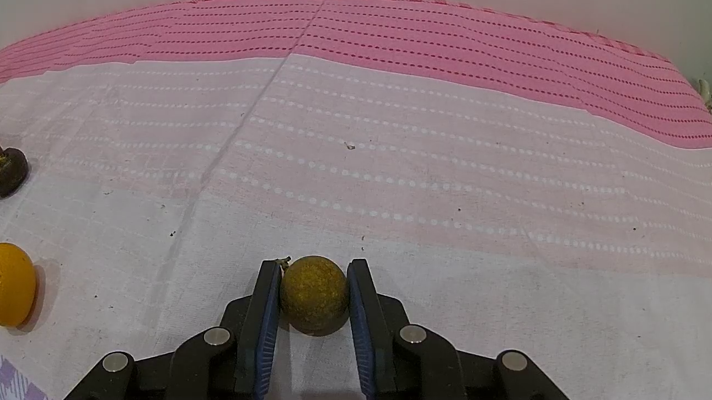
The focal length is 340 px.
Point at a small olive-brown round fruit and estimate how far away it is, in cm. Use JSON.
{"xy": [314, 296], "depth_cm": 10.5}
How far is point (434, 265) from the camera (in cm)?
12.8
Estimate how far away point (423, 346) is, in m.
0.071
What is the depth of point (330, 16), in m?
0.279
